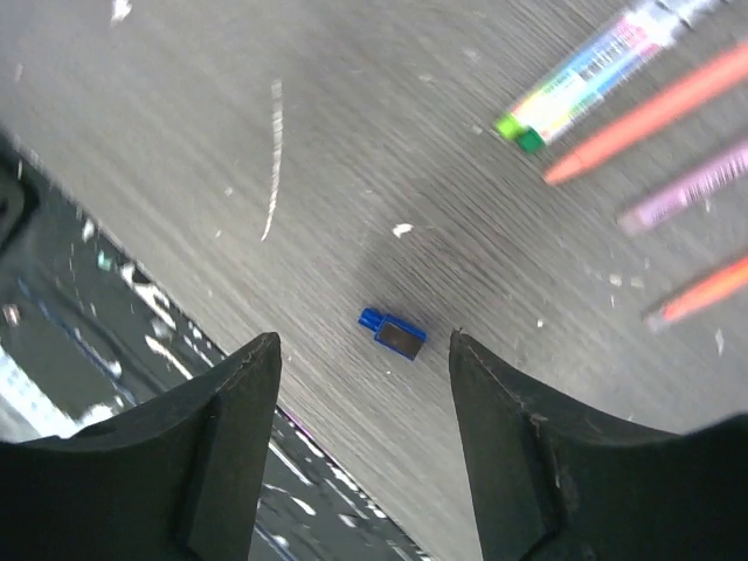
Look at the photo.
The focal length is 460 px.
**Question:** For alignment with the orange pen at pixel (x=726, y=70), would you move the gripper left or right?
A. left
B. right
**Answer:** B.

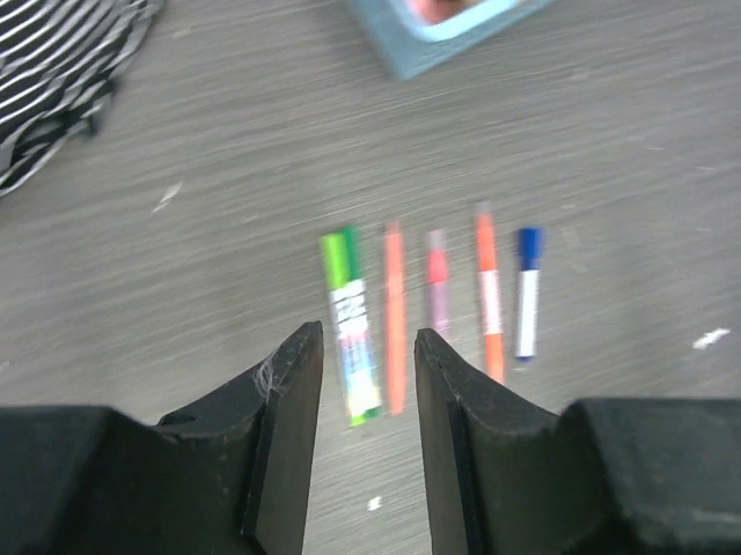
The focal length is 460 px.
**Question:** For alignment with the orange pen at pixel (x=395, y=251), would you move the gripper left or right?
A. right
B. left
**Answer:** A.

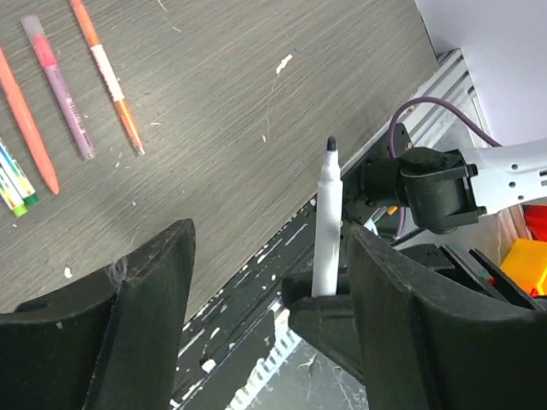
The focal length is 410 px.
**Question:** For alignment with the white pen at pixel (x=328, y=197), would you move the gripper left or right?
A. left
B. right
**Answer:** B.

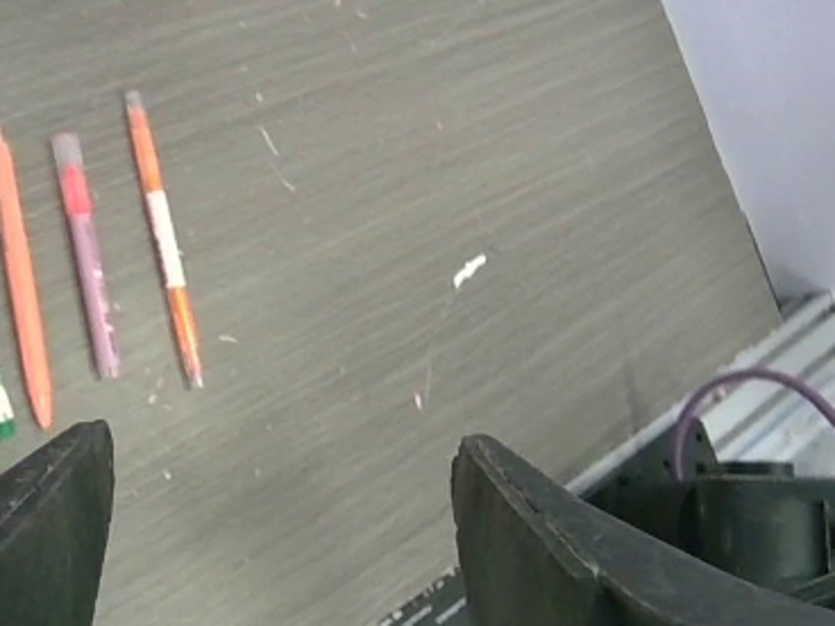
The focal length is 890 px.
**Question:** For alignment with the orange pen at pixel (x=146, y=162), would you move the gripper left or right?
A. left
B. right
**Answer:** A.

